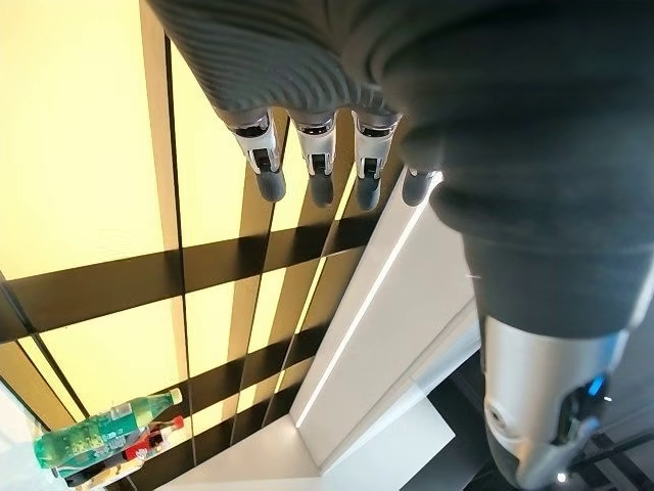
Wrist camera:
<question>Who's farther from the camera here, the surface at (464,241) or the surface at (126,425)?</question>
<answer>surface at (126,425)</answer>
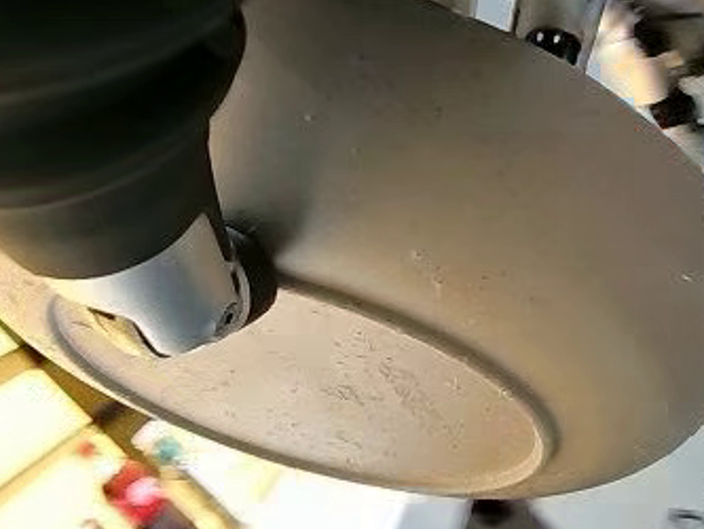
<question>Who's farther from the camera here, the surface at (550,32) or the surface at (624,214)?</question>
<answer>surface at (550,32)</answer>
